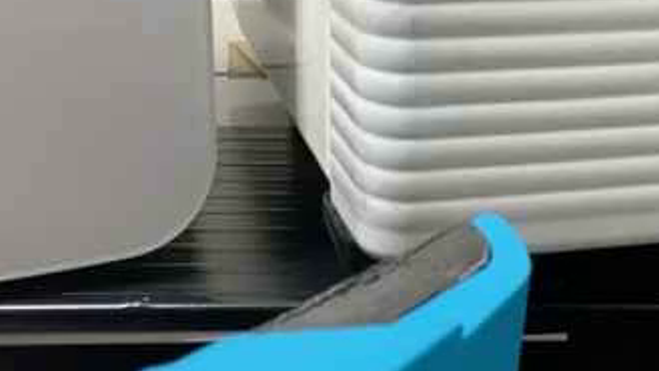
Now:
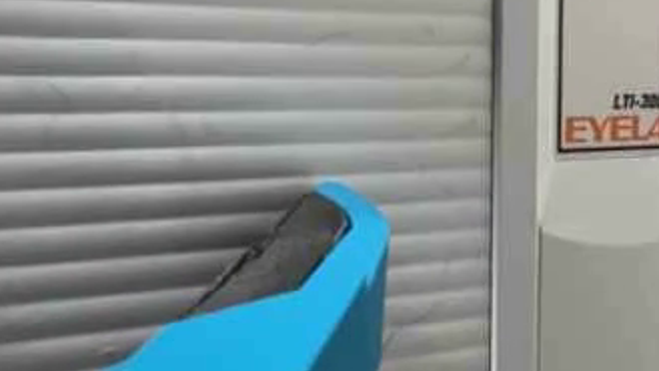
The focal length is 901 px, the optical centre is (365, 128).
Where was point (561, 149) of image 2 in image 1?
out of view
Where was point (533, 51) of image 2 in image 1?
out of view
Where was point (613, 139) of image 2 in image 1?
out of view
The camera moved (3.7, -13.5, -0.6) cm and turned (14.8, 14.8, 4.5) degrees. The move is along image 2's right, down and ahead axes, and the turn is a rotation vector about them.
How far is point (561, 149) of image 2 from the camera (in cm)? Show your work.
In image 1: out of view, so can't triangulate
Depth by eye ≈ 20.4 cm
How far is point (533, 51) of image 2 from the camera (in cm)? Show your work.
In image 1: out of view, so can't triangulate
Depth by eye ≈ 19.6 cm
